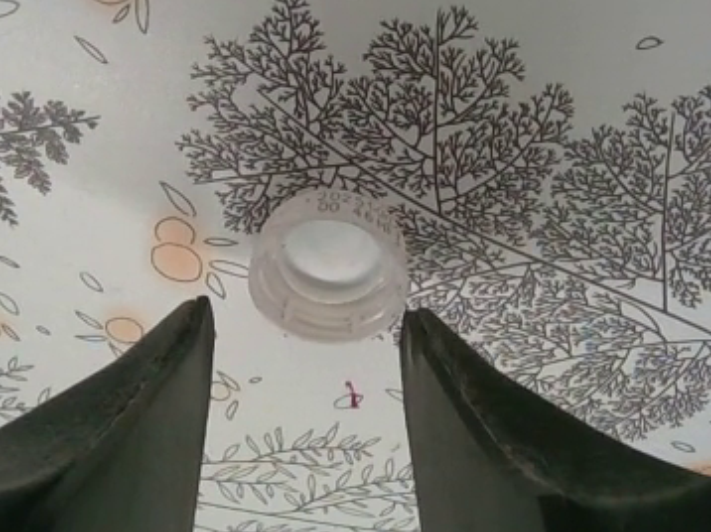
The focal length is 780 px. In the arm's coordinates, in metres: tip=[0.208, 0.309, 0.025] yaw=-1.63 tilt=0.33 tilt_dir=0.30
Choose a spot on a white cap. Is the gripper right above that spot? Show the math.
White cap: at (328, 266)
Going straight down, the gripper lands at: (312, 283)
Gap right in the picture ≈ 0.004 m
Gap up in the picture ≈ 0.004 m
Picture right, in the arm's axes = (cos(yaw), sin(yaw)) = (cos(-1.63), sin(-1.63)) = (-0.059, -0.998)
Picture up, in the arm's axes = (-sin(yaw), cos(yaw)) = (0.998, -0.059)
Move = gap right × picture right + gap up × picture up = 0.004 × (-0.059, -0.998) + 0.004 × (0.998, -0.059) = (0.004, -0.004) m
Goal = tip + move = (0.208, 0.309) + (0.004, -0.004) = (0.212, 0.305) m
Distance to move = √(0.004² + (-0.004)²) = 0.006 m
Lined up (within 0.02 m)? 0.006 < 0.02, so yes
